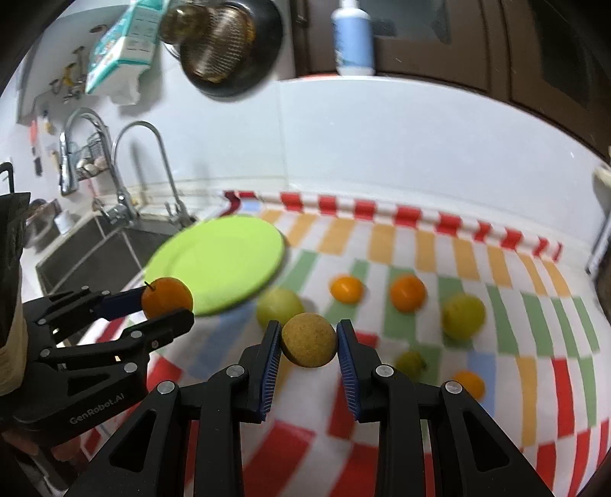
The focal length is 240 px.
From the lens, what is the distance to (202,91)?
0.336 meters

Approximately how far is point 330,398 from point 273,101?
43.5 centimetres

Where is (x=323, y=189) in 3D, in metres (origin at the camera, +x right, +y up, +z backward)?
(0.026, 0.136, -0.417)

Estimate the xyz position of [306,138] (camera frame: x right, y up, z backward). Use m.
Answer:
(-0.004, 0.214, -0.367)

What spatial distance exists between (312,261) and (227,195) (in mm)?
271

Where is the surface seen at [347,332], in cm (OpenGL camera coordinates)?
(1.7, -3.1, -10.0)

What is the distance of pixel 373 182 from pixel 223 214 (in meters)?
0.309

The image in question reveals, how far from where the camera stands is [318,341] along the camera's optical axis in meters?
0.103

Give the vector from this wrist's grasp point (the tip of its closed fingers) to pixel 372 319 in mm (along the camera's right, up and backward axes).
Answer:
(67, -25, -114)

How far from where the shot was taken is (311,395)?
7.21 inches

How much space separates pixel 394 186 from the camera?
36.9cm

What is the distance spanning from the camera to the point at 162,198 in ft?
1.860

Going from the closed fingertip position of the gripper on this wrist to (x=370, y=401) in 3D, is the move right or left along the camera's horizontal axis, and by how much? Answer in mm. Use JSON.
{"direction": "right", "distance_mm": 18}

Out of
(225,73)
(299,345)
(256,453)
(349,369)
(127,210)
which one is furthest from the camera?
(127,210)

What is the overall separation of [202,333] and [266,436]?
5.33 inches

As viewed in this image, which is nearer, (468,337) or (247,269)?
(468,337)

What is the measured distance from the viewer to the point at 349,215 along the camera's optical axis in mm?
409

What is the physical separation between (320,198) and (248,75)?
0.258 metres

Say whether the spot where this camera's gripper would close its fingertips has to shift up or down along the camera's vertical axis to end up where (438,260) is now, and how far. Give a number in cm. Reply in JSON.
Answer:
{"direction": "up", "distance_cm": 4.0}

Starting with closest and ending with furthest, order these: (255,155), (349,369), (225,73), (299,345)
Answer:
(349,369) → (299,345) → (225,73) → (255,155)

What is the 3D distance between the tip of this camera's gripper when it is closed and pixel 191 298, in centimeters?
9.3

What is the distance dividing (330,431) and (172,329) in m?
0.145

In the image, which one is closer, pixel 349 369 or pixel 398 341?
pixel 349 369

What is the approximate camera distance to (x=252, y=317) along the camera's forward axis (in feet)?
0.839

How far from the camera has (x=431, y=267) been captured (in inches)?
11.80

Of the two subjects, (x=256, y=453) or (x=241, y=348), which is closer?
(x=256, y=453)

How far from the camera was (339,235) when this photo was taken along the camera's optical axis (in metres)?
0.372
